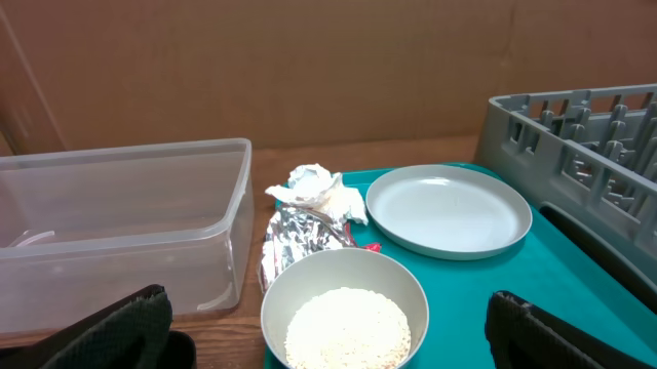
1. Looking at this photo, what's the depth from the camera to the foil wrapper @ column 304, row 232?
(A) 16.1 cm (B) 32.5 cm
B
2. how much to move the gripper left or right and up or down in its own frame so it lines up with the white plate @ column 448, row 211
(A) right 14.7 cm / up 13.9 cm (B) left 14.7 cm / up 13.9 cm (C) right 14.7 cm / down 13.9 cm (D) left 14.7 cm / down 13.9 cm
C
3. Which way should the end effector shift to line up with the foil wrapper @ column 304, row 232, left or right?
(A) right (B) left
B
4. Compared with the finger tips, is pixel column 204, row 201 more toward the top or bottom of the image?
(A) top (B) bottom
A
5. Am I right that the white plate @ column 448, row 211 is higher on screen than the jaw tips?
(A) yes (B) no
A
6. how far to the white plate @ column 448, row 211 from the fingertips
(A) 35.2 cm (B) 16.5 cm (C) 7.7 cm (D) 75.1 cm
A
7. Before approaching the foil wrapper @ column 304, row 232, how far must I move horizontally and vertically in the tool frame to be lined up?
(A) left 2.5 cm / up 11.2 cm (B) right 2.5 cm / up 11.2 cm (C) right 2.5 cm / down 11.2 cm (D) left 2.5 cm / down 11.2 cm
D
